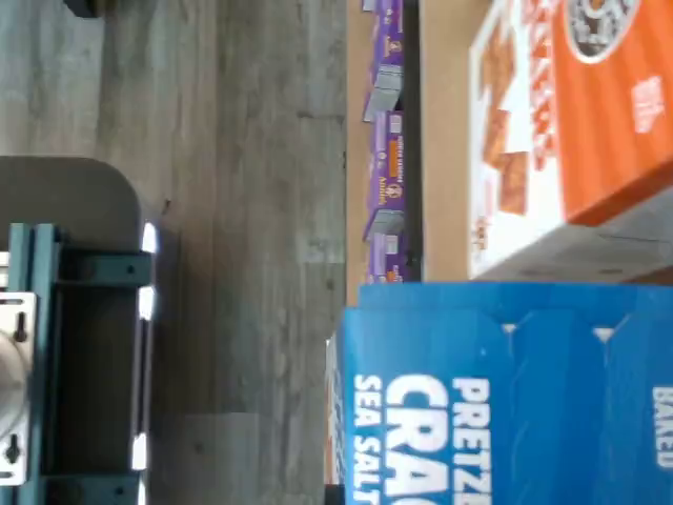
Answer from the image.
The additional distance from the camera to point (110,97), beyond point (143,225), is 36.5 centimeters.
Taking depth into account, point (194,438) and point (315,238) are 37.8 centimeters apart.
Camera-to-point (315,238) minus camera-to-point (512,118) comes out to 80.4 centimeters.
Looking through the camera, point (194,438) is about 100.5 centimeters away.
